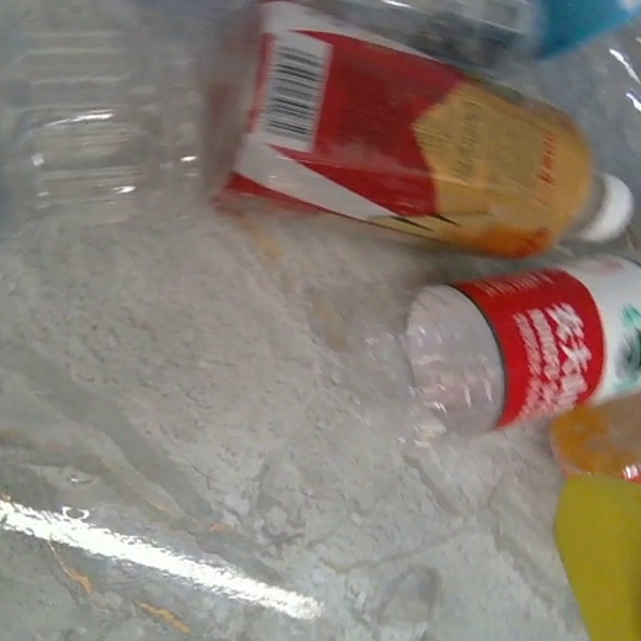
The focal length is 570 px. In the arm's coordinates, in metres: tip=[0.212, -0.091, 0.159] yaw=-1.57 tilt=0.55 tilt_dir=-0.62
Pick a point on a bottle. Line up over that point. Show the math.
Bottle: pixel (513, 348)
Spot straight below the gripper: (148, 378)
Gap right in the picture ≈ 0.122 m
Gap up in the picture ≈ 0.013 m
Picture right, in the arm's axes = (cos(yaw), sin(yaw)) = (cos(-1.57), sin(-1.57)) = (0.001, -1.000)
Picture up, in the arm's axes = (-sin(yaw), cos(yaw)) = (1.000, 0.001)
Move = gap right × picture right + gap up × picture up = 0.122 × (0.001, -1.000) + 0.013 × (1.000, 0.001) = (0.013, -0.122) m
Goal = tip + move = (0.212, -0.091) + (0.013, -0.122) = (0.225, -0.213) m
Distance to move = √(0.013² + (-0.122)²) = 0.123 m
Lined up already (within 0.02 m)? 0.123 ≥ 0.02, so no
